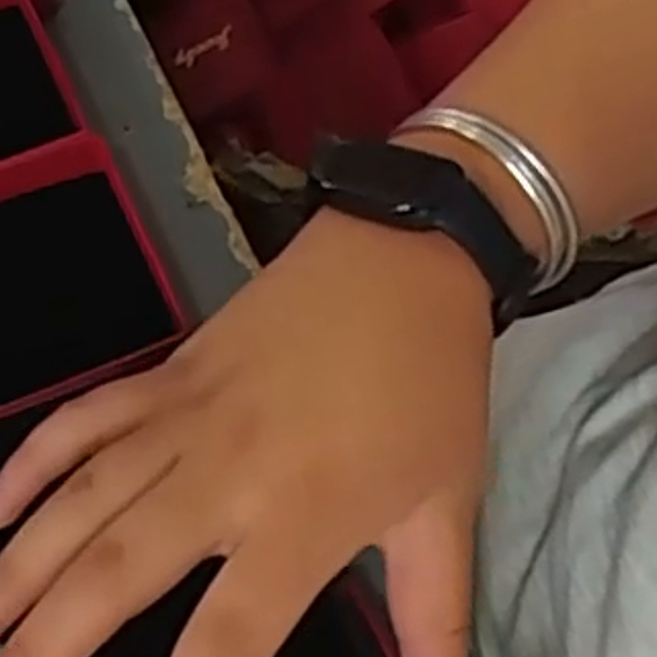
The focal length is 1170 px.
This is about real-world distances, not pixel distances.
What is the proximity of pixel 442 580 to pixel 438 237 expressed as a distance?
84mm

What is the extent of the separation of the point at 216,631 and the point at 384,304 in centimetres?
8.7

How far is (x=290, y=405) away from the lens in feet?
0.916

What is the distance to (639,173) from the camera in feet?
1.136

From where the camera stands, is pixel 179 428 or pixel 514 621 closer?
pixel 179 428

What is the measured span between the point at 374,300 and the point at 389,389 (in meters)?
0.023

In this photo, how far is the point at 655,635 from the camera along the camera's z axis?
0.317 metres

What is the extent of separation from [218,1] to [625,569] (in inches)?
21.87

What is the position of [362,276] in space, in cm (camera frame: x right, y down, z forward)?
(0.8, -1.4, 29.8)

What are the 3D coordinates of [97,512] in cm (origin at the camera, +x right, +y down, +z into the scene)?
(-5.4, 4.3, 27.3)

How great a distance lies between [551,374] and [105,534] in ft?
0.630

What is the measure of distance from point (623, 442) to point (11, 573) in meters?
0.185

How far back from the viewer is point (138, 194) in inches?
16.92

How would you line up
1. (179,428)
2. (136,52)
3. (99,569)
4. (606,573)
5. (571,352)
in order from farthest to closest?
1. (136,52)
2. (571,352)
3. (606,573)
4. (179,428)
5. (99,569)

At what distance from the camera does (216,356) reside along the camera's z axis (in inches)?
11.83

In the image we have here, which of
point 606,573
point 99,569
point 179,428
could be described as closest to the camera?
point 99,569

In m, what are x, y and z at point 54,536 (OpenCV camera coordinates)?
(-0.064, 0.048, 0.271)

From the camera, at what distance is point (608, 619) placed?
1.099ft

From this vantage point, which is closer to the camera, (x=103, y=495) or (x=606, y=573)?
(x=103, y=495)

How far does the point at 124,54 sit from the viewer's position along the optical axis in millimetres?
460

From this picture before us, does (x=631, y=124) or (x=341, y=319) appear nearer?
(x=341, y=319)

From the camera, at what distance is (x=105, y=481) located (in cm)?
27.7

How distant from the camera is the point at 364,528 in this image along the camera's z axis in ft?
0.904
